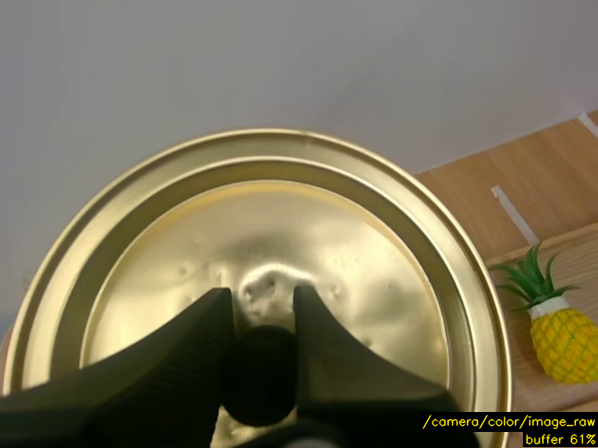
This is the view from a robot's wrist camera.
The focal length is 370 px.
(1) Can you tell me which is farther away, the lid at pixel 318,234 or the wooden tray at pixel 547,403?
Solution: the wooden tray
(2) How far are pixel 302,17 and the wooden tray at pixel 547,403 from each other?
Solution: 40.6 cm
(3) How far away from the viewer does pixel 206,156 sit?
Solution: 15.1 cm
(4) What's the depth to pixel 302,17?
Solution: 26.0 cm
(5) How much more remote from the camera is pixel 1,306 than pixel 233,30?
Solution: 20.3 cm
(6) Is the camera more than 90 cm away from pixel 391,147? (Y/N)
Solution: N
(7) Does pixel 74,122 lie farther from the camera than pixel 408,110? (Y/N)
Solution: N
